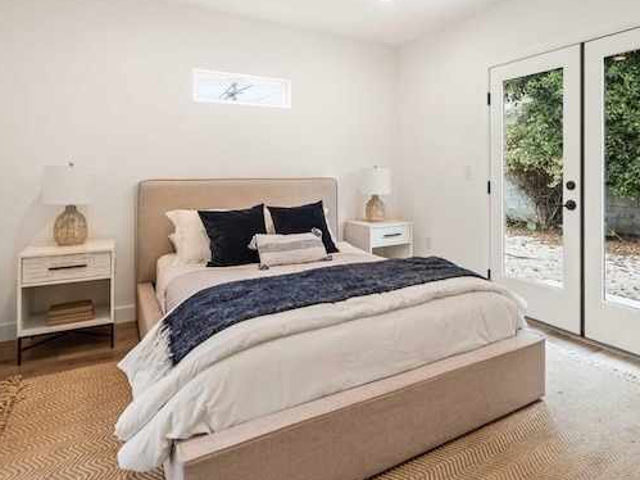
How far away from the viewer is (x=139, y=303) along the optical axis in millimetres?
3285

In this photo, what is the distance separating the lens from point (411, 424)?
1.74 m

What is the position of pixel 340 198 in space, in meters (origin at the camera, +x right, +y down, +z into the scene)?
(0.22, -0.43, 4.53)

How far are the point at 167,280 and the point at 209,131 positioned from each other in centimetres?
158

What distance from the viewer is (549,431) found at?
1953 millimetres

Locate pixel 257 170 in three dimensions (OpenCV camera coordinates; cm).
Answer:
(-57, -64, 405)

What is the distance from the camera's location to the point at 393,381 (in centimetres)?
173

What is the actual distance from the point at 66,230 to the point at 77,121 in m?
0.84

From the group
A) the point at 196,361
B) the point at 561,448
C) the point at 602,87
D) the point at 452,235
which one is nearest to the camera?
the point at 196,361

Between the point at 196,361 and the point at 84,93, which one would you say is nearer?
the point at 196,361

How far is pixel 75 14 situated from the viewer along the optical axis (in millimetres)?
3336

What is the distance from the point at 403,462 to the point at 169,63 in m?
3.39

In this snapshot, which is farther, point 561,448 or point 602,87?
point 602,87

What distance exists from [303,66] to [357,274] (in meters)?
2.61

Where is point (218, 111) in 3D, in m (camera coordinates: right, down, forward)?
(-0.87, -1.12, 3.86)

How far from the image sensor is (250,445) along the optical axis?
4.58ft

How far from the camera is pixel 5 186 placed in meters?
3.21

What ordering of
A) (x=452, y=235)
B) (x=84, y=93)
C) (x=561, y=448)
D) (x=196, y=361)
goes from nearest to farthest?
(x=196, y=361) → (x=561, y=448) → (x=84, y=93) → (x=452, y=235)

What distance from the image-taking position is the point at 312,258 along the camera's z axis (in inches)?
119

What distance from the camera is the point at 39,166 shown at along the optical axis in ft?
10.8

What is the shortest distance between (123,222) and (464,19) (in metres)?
3.40

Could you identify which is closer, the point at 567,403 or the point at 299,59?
the point at 567,403

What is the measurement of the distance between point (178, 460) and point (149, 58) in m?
3.21
